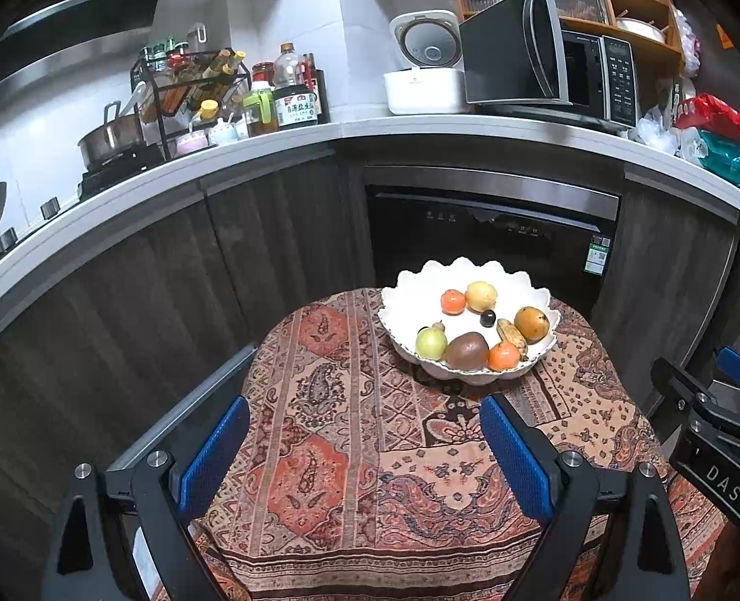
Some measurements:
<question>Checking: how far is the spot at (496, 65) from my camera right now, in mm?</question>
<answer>About 466 millimeters.</answer>
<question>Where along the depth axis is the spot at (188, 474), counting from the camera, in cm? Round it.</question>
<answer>About 6 centimeters.</answer>
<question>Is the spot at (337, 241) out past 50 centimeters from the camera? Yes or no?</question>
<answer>Yes.</answer>
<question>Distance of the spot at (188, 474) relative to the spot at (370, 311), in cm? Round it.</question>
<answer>About 52 centimeters.</answer>
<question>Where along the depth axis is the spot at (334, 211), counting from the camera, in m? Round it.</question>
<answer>About 0.74 meters.</answer>
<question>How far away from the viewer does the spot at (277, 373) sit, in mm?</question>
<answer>About 459 millimeters.</answer>
